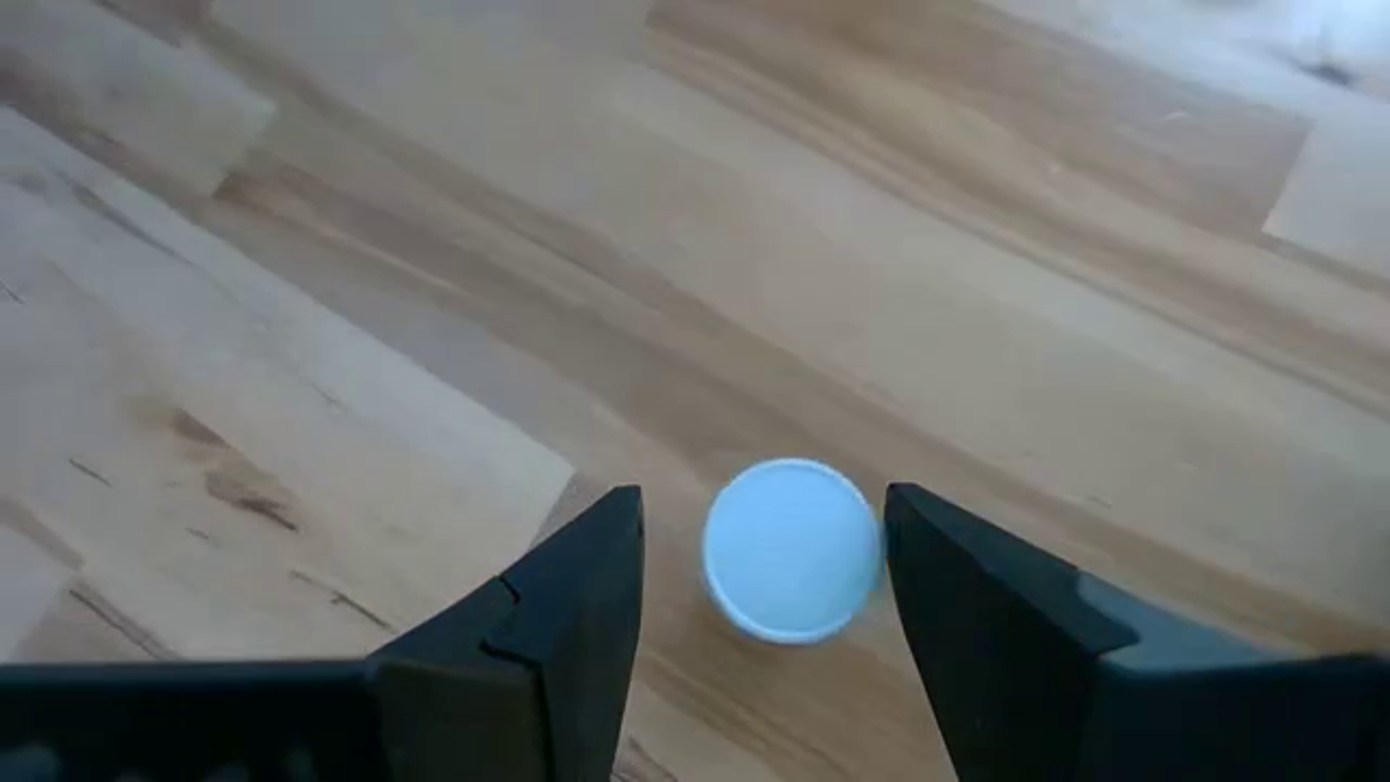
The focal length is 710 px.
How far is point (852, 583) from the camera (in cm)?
10.3
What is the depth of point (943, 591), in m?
0.09
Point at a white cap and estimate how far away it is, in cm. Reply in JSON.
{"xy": [793, 533], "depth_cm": 10.5}
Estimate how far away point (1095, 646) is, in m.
0.06
